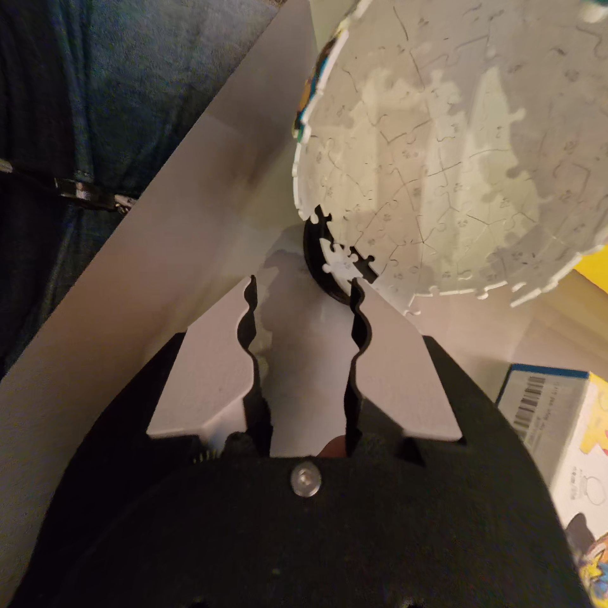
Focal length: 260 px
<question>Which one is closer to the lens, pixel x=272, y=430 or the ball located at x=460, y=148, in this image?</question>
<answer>ball located at x=460, y=148</answer>
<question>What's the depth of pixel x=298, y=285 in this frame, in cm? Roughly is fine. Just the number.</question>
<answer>17</answer>
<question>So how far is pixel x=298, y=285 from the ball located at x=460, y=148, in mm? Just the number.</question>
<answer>117</answer>
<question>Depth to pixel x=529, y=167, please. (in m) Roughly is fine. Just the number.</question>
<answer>0.12</answer>
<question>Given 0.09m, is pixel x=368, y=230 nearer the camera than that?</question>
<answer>No.</answer>
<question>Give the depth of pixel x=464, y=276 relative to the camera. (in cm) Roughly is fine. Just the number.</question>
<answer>15</answer>
